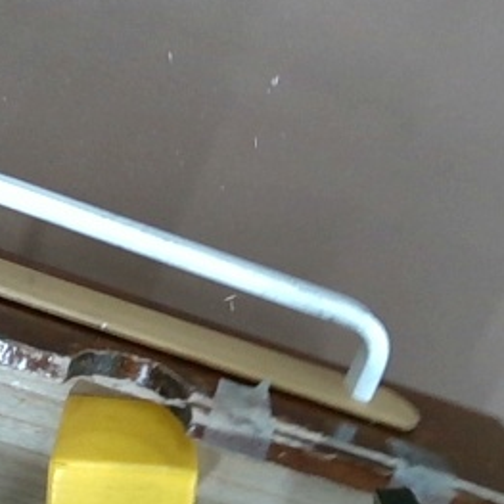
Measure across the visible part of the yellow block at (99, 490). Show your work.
Actual size ≈ 4.8 cm
Edge pixels: (47, 487), (196, 498)
Apparent size = √((196 − 47)² + (498 − 487)²) = 149 px
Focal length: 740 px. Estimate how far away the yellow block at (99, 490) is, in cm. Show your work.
Depth = focal length × actual size / apparent size = 740 × 4.8 / 149 = 23.8 cm
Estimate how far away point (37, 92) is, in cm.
37.4
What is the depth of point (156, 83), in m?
0.377
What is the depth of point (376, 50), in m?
0.379
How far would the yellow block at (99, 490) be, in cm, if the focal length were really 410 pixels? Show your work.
Depth = focal length × actual size / apparent size = 410 × 4.8 / 149 = 13.2 cm
